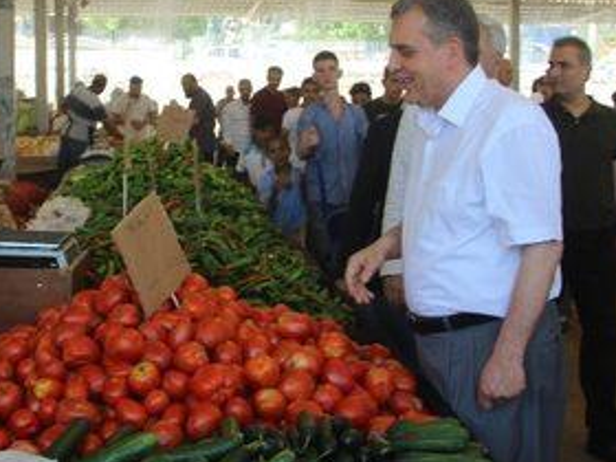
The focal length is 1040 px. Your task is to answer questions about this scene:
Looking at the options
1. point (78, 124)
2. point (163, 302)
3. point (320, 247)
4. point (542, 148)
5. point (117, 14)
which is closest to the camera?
point (542, 148)

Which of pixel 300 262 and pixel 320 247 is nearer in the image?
pixel 300 262

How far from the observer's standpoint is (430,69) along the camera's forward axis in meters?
2.85

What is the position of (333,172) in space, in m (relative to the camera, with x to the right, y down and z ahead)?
(0.18, -0.43, 7.72)

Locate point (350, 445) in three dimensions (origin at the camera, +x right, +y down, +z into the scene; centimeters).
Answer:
(10, 54, 270)

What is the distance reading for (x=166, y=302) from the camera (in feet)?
11.9

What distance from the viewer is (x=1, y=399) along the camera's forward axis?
2.97 meters

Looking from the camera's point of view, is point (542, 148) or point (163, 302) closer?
point (542, 148)

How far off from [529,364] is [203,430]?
93 cm

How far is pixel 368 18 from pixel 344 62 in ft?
8.86

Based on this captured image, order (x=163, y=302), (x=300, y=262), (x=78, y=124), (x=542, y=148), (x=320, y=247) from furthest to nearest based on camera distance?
1. (x=78, y=124)
2. (x=320, y=247)
3. (x=300, y=262)
4. (x=163, y=302)
5. (x=542, y=148)

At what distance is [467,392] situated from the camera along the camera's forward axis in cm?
309

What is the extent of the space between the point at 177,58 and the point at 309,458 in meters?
29.8

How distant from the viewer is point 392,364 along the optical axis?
3347 mm

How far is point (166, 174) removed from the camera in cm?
673

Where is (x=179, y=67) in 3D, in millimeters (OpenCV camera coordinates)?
(-3979, -5082, 31909)

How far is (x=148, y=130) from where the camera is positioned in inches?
471

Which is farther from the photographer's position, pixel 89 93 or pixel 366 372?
pixel 89 93

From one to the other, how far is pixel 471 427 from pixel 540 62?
32638 millimetres

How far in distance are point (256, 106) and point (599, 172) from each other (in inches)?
282

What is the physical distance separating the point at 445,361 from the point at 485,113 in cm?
73

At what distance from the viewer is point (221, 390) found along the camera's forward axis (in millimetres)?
2998

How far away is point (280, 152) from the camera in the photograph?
10600 mm
